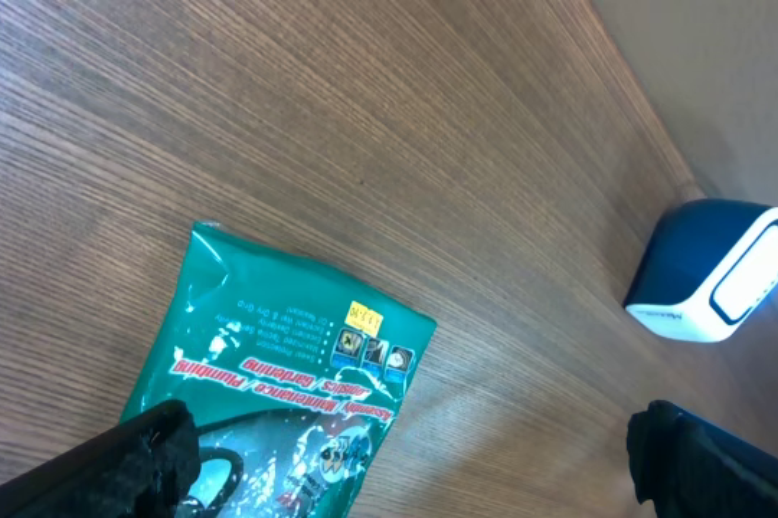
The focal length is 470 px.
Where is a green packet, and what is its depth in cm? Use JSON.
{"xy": [290, 347], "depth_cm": 22.0}
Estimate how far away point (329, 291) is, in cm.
22.9
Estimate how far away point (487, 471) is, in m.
0.34
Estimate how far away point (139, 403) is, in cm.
19.5
